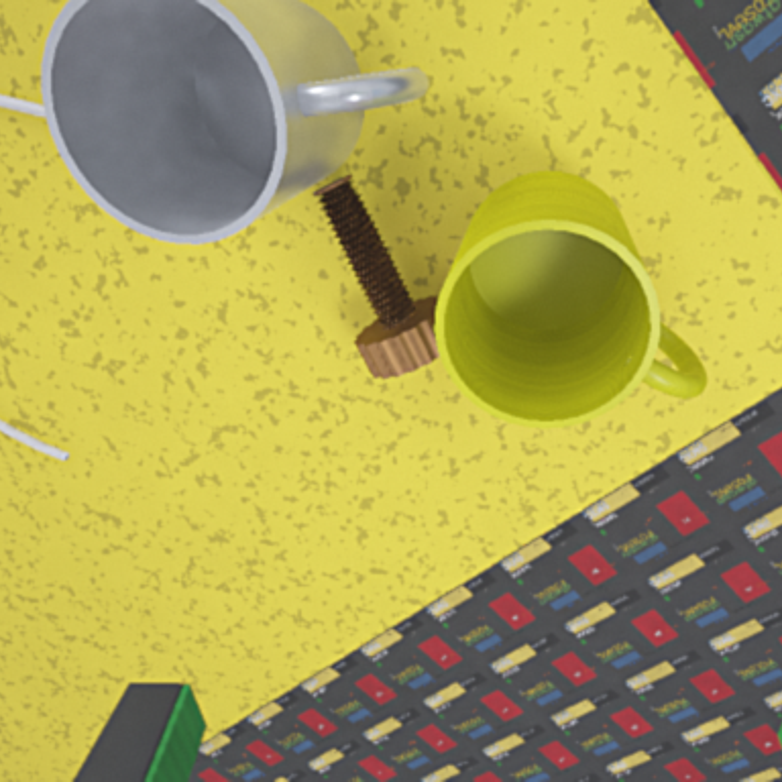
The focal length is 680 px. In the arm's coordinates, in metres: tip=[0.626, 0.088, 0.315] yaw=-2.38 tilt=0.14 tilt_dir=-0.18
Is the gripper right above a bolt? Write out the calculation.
Bolt: at (383, 288)
Going straight down, the gripper lands at: (526, 261)
Error right in the picture: about -0.062 m
Error up in the picture: about -0.004 m
Picture right, in the arm's axes = (cos(yaw), sin(yaw)) = (cos(-2.38), sin(-2.38)) = (-0.724, -0.690)
Picture up, in the arm's axes = (-sin(yaw), cos(yaw)) = (0.690, -0.724)
Move = error right * picture right + error up * picture up = -0.062 * (-0.724, -0.690) + (-0.004) * (0.690, -0.724) = (0.042, 0.046) m
Goal = tip + move = (0.626, 0.088) + (0.042, 0.046) = (0.668, 0.134) m
Length of the move = sqrt(0.042^2 + 0.046^2) = 0.062 m
Lined up (within 0.02 m)? 0.062 >= 0.02, so no
